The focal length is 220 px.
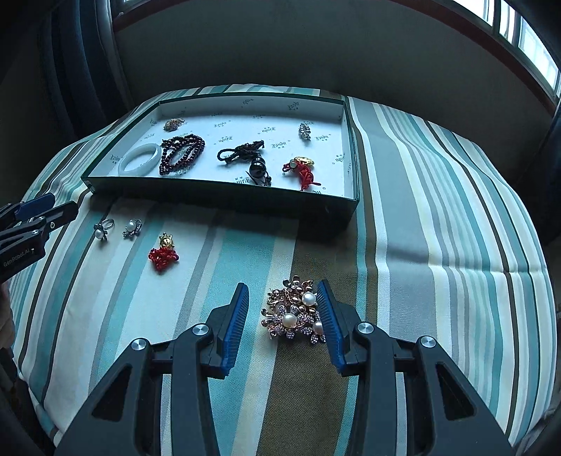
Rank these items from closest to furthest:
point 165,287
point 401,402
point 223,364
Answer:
point 223,364
point 401,402
point 165,287

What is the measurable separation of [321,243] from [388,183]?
0.12 metres

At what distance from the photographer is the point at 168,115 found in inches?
12.24

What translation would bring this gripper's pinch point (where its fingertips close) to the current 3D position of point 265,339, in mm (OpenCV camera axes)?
(-12, 33, 2)

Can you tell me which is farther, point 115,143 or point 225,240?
point 115,143

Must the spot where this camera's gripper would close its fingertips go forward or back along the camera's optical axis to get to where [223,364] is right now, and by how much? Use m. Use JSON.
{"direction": "back", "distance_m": 0.067}

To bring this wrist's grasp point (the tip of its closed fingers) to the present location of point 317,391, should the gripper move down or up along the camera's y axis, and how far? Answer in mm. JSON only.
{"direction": "down", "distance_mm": 64}

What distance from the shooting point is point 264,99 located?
0.925ft

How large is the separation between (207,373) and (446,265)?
8.24 inches

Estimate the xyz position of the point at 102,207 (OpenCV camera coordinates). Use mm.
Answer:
(-224, -35, 195)

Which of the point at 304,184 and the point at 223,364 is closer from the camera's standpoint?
the point at 223,364

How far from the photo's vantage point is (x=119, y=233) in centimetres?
17.5

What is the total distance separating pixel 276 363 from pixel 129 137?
0.36 meters

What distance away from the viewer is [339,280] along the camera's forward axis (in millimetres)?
153

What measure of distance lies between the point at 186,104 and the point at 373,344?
406 mm

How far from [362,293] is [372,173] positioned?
0.473 feet

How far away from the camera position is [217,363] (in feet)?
0.20

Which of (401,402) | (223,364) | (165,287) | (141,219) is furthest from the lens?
(141,219)

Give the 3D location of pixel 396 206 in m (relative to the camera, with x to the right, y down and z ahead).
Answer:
(0.116, -0.030, 0.197)

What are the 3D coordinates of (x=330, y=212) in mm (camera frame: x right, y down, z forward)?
(38, -18, 166)

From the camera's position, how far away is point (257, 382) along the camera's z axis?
0.11 m

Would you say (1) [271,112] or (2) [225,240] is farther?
(1) [271,112]

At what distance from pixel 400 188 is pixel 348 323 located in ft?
0.63

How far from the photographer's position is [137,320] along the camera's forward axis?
131mm

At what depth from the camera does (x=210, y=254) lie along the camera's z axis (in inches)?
6.52

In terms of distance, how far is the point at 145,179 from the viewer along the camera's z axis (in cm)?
16.8

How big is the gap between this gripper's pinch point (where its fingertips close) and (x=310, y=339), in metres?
0.04
